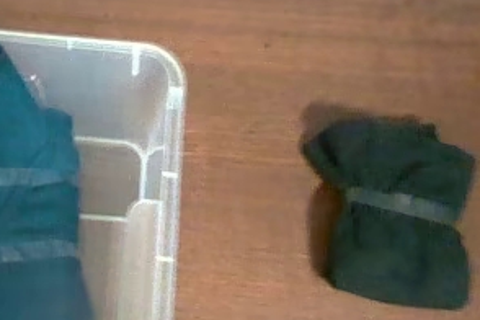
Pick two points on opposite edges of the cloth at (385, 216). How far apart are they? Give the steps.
True size ≈ 15.9 cm
Opposite edges: (381, 300), (390, 119)
Apparent size = √((390 − 381)² + (300 − 119)²) = 181 px
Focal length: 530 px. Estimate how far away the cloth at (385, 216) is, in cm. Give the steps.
Depth = focal length × true size ÷ apparent size = 530 × 15.9 ÷ 181 = 46.6 cm
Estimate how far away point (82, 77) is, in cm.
37.7
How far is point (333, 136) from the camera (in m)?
0.46
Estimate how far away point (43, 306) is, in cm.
34.2
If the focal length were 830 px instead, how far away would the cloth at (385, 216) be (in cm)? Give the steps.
Depth = focal length × true size ÷ apparent size = 830 × 15.9 ÷ 181 = 72.9 cm
